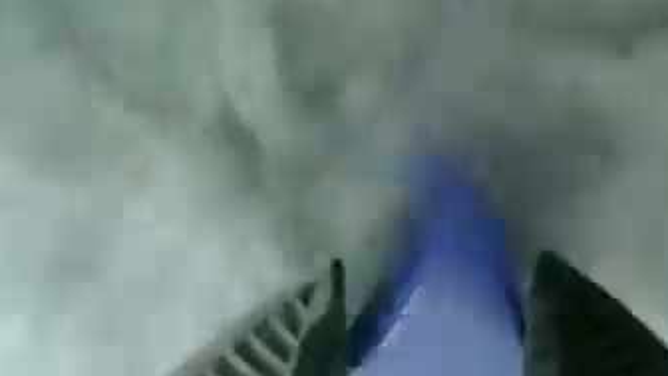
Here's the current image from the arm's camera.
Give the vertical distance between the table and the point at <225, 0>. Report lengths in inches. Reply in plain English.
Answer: Measured up from the table, the point at <225, 0> is at 0.0 inches.
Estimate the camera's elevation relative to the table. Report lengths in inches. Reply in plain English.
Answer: The camera is 4.2 inches above the table.
